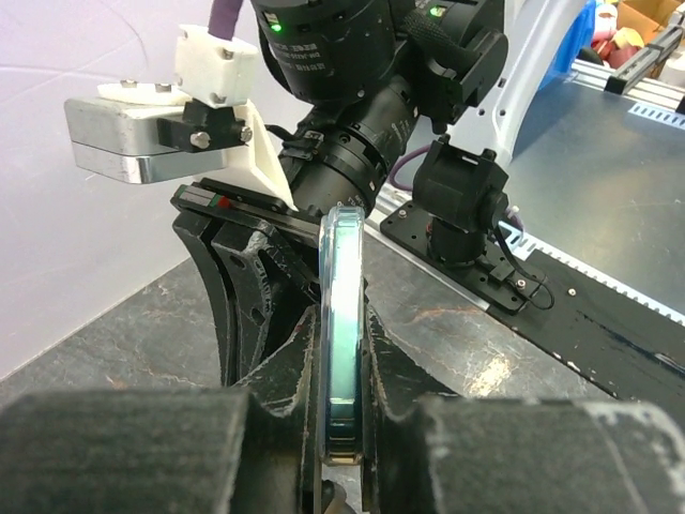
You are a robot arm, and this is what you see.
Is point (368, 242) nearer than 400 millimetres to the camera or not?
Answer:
no
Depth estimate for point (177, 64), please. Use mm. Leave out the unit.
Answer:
122
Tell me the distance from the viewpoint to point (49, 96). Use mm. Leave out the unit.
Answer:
402
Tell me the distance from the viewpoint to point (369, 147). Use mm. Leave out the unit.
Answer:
217
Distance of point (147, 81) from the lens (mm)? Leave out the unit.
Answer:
456
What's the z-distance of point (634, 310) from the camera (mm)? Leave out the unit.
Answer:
437
